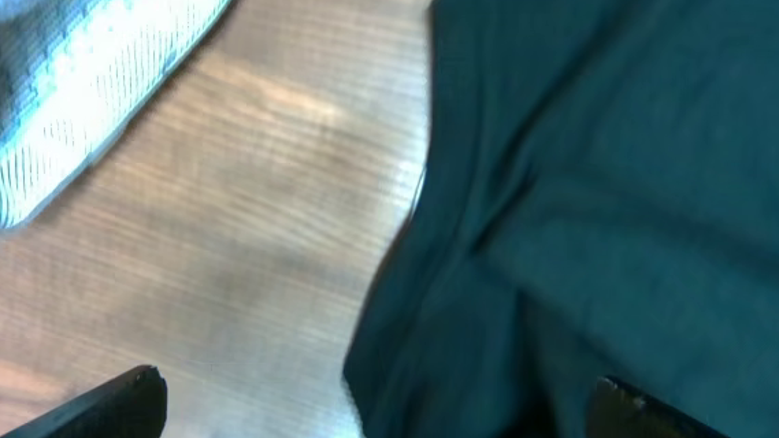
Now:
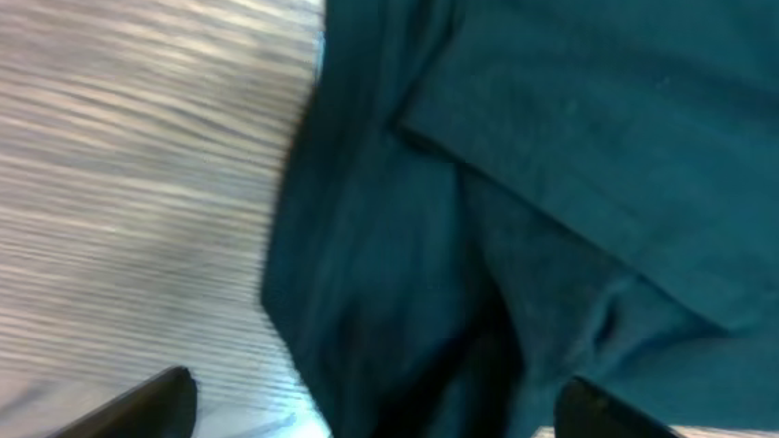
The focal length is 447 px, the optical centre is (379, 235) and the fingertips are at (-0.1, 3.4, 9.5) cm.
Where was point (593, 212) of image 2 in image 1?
[630, 346]
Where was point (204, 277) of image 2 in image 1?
[301, 355]
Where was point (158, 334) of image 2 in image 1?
[252, 397]
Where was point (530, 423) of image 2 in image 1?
out of view
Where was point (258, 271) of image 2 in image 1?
[345, 355]
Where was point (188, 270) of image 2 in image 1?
[288, 347]
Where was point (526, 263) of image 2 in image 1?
[570, 379]
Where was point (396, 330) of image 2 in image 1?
[454, 414]
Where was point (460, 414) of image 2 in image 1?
out of view
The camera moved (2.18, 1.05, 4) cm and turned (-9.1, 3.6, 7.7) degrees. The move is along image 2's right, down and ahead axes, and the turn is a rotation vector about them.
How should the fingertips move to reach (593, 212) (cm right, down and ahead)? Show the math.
In image 1: (630, 346)
Lens distortion: small
With the camera's turn undone = (630, 346) rotated by (9.1, -3.6, -7.7) degrees = (597, 240)
Disparity in y = 240 - 212 = 28 px
Pixels from centre = 240 - 235 = 5 px
Depth = (focal length * move down - pixels from centre * move ahead) / disparity = (447 * 1.05 - 5 * 4) / 28 = (469.35 - 20) / 28 = 449.35 / 28 = 16.0 cm
Right of the camera = (x - centre x) * depth / focal length = (593 - 379) * 16.0 / 447 = 7.7 cm
Down from the camera = (y - centre y) * depth / focal length = (212 - 235) * 16.0 / 447 = -0.8 cm
From the fingertips = (right, down, depth) - fingertips = (7.7, -0.8, 16.0) - (-0.1, 3.4, 9.5) = (7.8, -4.2, 6.5) cm
Between the fingers? no
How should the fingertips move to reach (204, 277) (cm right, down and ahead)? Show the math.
In image 1: (301, 355)
Lens distortion: small
With the camera's turn undone = (301, 355) rotated by (9.1, -3.6, -7.7) degrees = (286, 293)
Disparity in x = 286 - 204 = 82 px
Pixels from centre = 286 - 379 = -93 px
Depth = (focal length * move right - pixels from centre * move ahead) / disparity = (447 * 2.18 - (-93) * 4) / 82 = (974.46 - (-372)) / 82 = 1346.46 / 82 = 16.4 cm
Right of the camera = (x - centre x) * depth / focal length = (204 - 379) * 16.4 / 447 = -6.4 cm
Down from the camera = (y - centre y) * depth / focal length = (277 - 235) * 16.4 / 447 = 1.5 cm
From the fingertips = (right, down, depth) - fingertips = (-6.4, 1.5, 16.4) - (-0.1, 3.4, 9.5) = (-6.3, -1.9, 6.9) cm
Between the fingers? no
